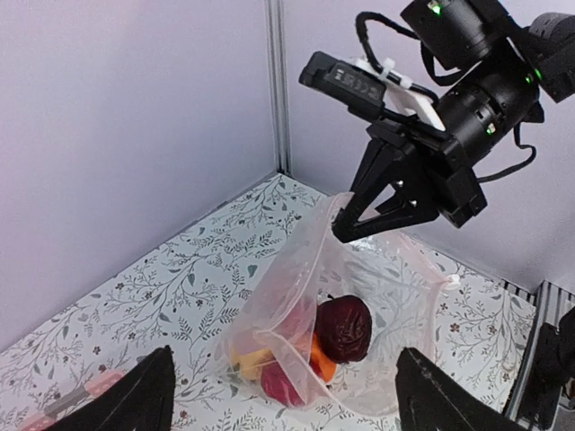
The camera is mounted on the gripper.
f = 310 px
Need depth of the surface at [227, 159] from the camera. -> Roughly 713 mm from the viewpoint.
how far apart the surface at [288, 137] and the surface at [227, 159] -> 188 mm or so.
Judging from the image, how far is the surface at [217, 85] from the surface at [69, 265]? -> approx 478 mm
Please identify which of the surface at [217, 85] and the surface at [120, 179] is nearest the camera. -> I'd say the surface at [120, 179].
What's the camera depth reading for the surface at [288, 137]? -> The depth is 806 mm.
